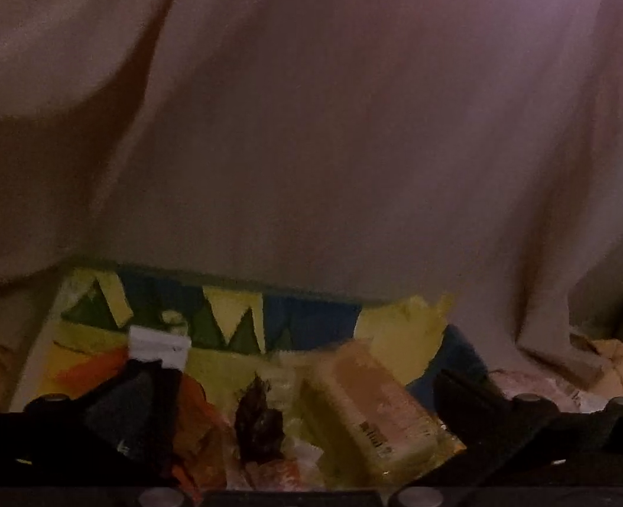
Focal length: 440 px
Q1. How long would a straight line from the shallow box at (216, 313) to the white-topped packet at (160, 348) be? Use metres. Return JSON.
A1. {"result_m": 0.085}

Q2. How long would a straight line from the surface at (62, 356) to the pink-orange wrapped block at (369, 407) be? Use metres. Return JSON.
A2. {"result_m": 0.212}

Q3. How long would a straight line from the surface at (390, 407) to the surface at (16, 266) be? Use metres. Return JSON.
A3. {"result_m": 0.295}

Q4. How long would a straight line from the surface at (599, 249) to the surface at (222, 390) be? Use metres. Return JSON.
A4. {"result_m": 0.569}

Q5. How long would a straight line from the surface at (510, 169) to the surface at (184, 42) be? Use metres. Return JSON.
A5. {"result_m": 0.394}

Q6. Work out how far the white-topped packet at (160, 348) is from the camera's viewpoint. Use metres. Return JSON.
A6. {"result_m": 0.291}

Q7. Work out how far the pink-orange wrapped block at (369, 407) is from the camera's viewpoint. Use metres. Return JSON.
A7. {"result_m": 0.254}

